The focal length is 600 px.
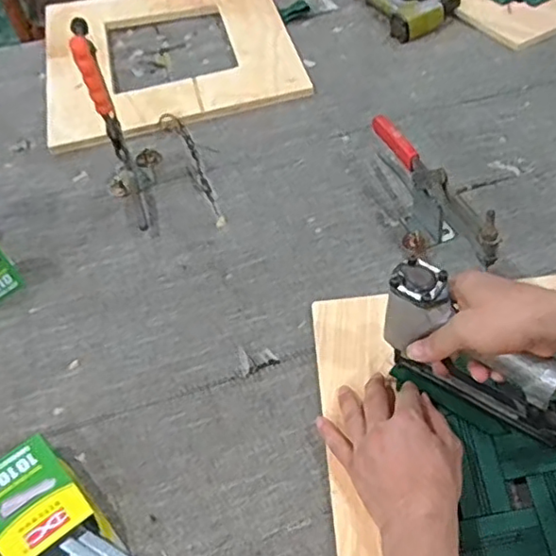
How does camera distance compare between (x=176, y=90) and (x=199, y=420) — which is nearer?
(x=199, y=420)

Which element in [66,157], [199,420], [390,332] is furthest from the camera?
[66,157]

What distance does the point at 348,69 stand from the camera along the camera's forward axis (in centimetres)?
102.9

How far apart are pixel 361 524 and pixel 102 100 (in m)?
0.590

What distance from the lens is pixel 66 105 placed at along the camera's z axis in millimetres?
1037

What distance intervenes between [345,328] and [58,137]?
0.569 m

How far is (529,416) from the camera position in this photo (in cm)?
52.8

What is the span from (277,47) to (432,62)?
265 mm

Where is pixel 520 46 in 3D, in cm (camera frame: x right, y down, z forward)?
(42.6, -40.2, 101.4)

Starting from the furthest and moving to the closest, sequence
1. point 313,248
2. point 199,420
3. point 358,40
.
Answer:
point 358,40
point 313,248
point 199,420

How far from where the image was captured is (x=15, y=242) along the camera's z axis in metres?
0.867

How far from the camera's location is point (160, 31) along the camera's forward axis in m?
1.185

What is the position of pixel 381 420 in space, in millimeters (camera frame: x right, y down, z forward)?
(95, 130, 526)

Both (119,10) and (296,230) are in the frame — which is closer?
(296,230)

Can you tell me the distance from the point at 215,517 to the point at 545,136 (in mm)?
684

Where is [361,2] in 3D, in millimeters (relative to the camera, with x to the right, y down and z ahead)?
(166, -517, 1162)

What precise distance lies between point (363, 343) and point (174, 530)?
0.851 ft

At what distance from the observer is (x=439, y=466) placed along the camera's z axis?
478 millimetres

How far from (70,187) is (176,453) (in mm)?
473

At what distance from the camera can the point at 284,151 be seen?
35.63 inches

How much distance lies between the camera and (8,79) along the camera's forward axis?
114.1 cm

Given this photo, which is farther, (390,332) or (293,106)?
(293,106)

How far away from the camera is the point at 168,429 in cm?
63.3
